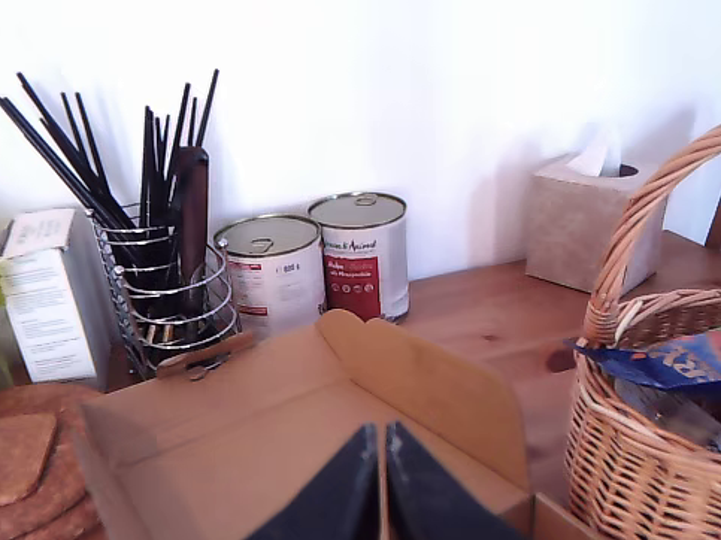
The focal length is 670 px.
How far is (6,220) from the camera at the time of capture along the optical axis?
2.071 ft

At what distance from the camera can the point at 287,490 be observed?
1.376 ft

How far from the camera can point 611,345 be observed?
413 millimetres

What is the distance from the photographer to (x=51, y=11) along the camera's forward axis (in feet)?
1.882

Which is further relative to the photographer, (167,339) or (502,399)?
(167,339)

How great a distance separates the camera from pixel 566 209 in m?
0.734

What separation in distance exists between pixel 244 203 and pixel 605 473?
45.9 cm

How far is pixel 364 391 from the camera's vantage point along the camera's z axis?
0.526 metres

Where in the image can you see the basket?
(676, 485)

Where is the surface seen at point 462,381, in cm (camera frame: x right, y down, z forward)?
(6.5, 7.1, 42.9)

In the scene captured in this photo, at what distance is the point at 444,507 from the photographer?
0.094 meters

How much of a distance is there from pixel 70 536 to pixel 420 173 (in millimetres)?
493

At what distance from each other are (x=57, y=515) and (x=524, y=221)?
0.598 metres

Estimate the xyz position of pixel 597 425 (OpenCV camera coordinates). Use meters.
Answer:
(0.129, 0.085, 0.367)

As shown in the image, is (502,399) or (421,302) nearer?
(502,399)

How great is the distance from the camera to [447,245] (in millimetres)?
808

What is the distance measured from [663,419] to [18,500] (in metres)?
0.417

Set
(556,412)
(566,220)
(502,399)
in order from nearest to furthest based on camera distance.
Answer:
(502,399) → (556,412) → (566,220)
